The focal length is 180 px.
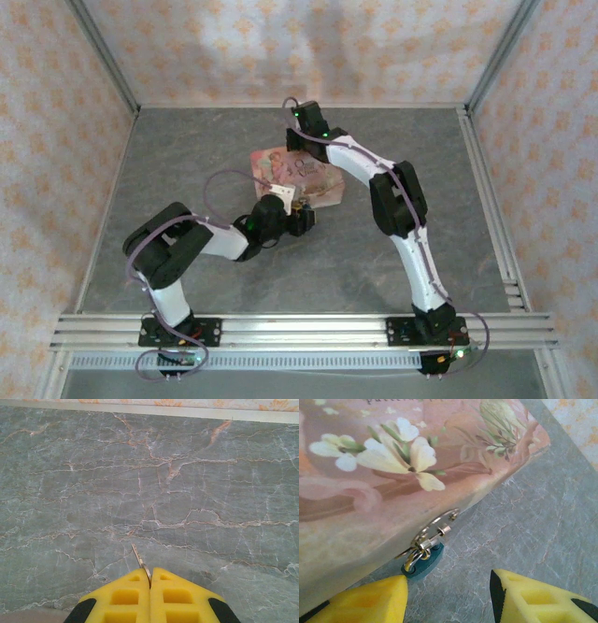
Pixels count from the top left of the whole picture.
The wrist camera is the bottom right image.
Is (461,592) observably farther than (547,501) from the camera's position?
No

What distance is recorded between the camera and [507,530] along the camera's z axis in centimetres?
19.5

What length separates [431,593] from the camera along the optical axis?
0.128 meters

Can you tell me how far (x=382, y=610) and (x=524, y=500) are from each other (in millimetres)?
219

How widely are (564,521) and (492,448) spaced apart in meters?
0.228

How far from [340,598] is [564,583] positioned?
0.727 feet

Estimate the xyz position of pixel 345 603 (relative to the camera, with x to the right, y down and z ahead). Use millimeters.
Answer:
(-34, 32, 62)

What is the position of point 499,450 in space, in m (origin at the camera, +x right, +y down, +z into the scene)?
(0.027, -0.031, 0.094)

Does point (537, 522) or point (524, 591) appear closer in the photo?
point (524, 591)

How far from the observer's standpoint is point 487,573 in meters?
0.158

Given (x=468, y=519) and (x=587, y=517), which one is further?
(x=587, y=517)

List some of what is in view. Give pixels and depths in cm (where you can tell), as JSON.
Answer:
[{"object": "little silver clasp", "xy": [439, 524], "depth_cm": 7.3}, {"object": "pink flower box", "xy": [392, 469]}, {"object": "grey table", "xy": [533, 520], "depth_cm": 22.5}]

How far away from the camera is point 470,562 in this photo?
0.506ft

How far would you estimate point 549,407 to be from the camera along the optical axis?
1.853 ft

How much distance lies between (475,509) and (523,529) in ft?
0.212

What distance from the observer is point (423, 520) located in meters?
0.062

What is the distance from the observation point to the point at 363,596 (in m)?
0.066

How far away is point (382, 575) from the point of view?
0.387 feet
